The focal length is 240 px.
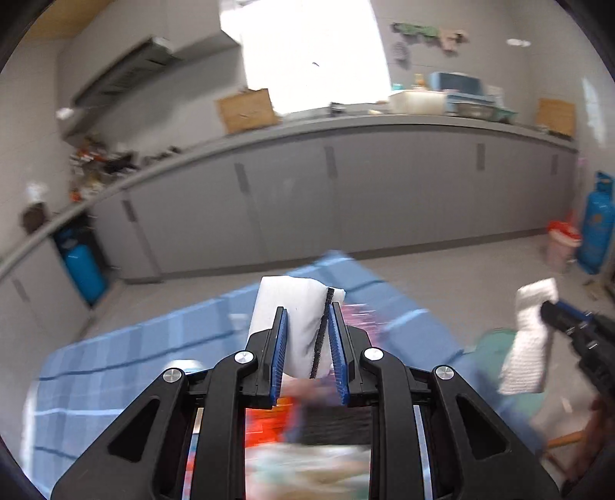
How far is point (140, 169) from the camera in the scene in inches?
43.52

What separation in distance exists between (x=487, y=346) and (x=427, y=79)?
1657mm

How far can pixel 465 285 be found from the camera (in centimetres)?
99.5

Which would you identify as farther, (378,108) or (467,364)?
(378,108)

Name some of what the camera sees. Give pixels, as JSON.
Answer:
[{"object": "table", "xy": [115, 369]}]

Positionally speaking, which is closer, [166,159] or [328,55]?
[166,159]

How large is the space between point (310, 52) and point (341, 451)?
1.823 meters

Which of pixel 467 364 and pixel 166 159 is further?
pixel 166 159

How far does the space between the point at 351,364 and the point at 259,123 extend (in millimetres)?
1525

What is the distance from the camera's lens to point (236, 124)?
130.1 centimetres

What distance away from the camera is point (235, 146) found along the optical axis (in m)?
1.000

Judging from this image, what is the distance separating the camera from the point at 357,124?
92.4cm

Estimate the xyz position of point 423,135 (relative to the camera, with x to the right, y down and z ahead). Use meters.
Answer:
(0.563, -0.552, 0.927)

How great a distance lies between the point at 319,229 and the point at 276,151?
0.446 m

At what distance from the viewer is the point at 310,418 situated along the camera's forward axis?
0.214 m

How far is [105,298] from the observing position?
4.277 ft

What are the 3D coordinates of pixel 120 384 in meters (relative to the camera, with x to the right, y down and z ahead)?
(-0.325, 0.233, 0.275)

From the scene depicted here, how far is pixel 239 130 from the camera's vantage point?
1332mm
